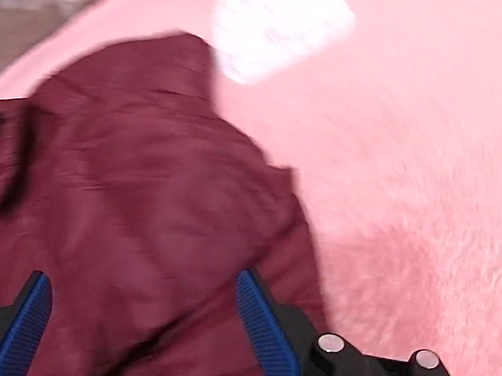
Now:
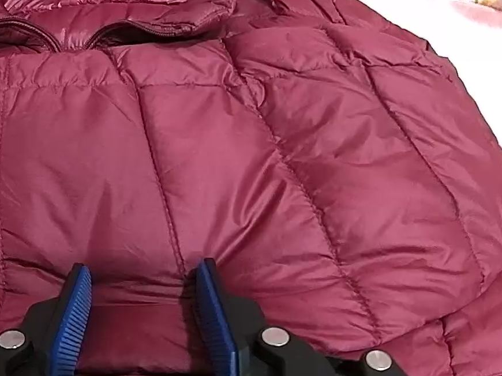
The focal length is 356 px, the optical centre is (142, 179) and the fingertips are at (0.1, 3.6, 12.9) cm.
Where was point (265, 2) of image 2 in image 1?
[50, 116]
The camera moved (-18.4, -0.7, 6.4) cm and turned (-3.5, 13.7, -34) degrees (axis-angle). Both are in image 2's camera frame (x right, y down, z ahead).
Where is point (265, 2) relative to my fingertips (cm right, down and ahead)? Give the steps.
Same point in image 1: (50, 116)
Lens distortion: too large to triangulate
Estimated depth ≈ 21.5 cm
Right of the camera ≈ 8.6 cm
Down from the camera ≈ -12.4 cm
Offset = (right, down, depth) - fingertips = (8.6, -12.4, 21.5) - (0.1, 3.6, 12.9) = (8.5, -16.0, 8.6) cm
Between the fingers? no
